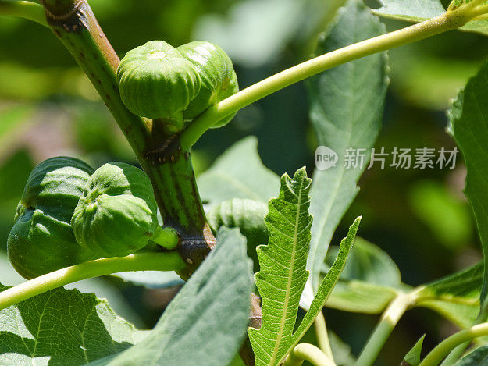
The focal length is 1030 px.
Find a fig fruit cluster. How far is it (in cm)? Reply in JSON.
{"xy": [82, 216], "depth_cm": 32.1}
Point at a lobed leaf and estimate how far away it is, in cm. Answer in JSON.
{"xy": [344, 123], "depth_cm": 41.5}
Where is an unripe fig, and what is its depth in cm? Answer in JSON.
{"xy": [48, 218], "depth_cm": 33.2}
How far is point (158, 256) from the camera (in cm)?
33.4
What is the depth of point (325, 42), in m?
0.42
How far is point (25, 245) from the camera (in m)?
0.33
